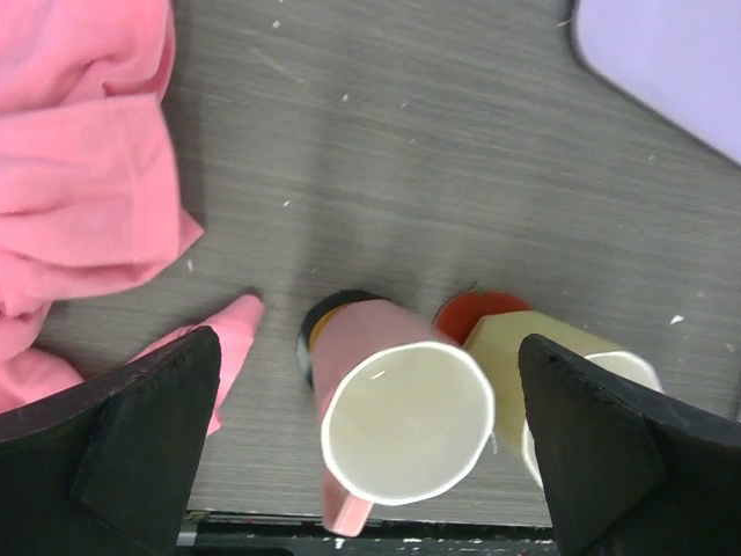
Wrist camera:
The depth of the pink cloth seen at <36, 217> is 238 mm.
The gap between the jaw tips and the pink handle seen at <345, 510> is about 138 mm.
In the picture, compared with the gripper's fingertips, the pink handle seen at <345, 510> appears lower.
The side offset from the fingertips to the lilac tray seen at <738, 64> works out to 262 mm to the right.
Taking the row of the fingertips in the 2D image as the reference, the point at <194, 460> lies below it.
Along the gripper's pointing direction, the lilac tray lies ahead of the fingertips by 264 mm.
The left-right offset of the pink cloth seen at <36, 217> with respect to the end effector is 160 mm to the left.
